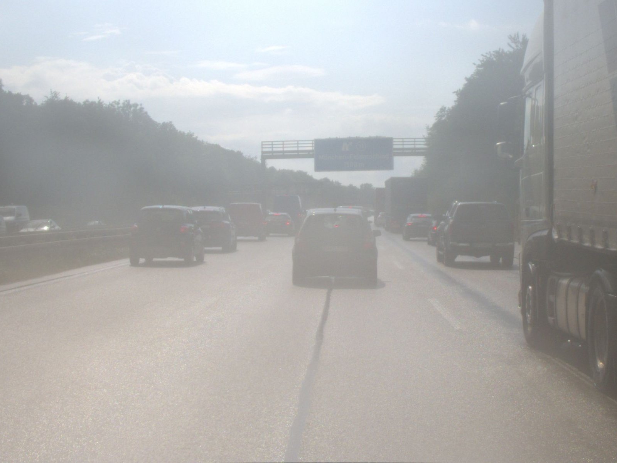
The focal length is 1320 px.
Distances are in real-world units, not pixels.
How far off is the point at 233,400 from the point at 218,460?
2.39 metres

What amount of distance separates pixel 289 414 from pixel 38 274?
66.2 feet

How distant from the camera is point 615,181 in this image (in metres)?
10.6

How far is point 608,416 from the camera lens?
1008 centimetres

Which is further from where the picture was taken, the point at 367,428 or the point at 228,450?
the point at 367,428

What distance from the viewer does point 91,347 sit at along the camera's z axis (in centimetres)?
1500

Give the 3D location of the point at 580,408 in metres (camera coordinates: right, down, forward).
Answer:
(2.11, 1.36, 10.24)

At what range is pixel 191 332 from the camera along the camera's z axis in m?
16.6

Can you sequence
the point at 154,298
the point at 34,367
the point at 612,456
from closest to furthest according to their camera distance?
the point at 612,456, the point at 34,367, the point at 154,298

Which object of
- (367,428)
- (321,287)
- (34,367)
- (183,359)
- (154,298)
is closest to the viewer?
(367,428)

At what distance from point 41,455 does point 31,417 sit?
1551 millimetres

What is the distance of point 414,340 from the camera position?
1580 cm

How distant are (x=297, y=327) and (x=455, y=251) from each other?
18676 millimetres

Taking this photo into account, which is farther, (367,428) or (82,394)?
(82,394)

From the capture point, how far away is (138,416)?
9879 mm

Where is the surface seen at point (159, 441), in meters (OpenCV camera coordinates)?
(-1.00, 1.40, 8.89)

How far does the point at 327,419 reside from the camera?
392 inches

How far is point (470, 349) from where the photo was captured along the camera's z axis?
14578 mm

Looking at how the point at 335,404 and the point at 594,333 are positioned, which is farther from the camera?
the point at 594,333

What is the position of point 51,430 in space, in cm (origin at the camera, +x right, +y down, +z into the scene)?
(-177, 136, 914)

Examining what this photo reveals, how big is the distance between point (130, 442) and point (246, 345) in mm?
6100

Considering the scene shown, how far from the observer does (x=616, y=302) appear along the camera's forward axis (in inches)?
407

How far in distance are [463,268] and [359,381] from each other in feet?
78.8
